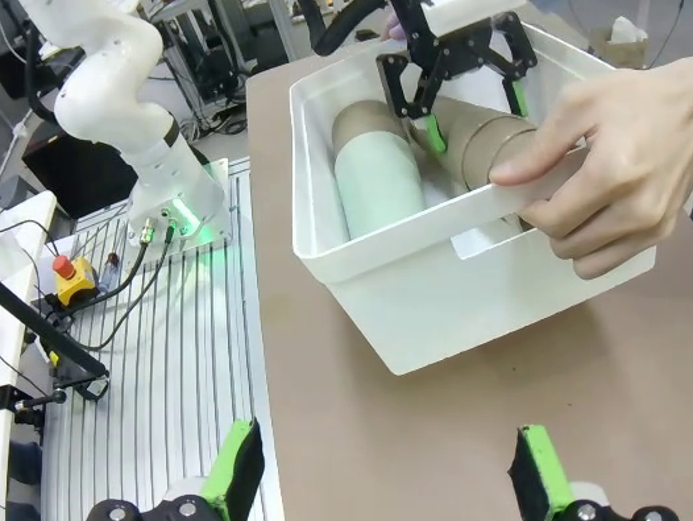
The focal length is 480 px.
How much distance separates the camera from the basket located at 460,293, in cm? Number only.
33.2
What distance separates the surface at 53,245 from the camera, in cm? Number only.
97.3
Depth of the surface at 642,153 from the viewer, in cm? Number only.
20.4
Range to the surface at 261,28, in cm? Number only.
270.2
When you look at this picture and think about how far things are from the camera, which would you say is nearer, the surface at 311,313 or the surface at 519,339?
surface at 519,339
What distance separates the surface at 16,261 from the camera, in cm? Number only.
82.9
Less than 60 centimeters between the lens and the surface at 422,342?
Yes
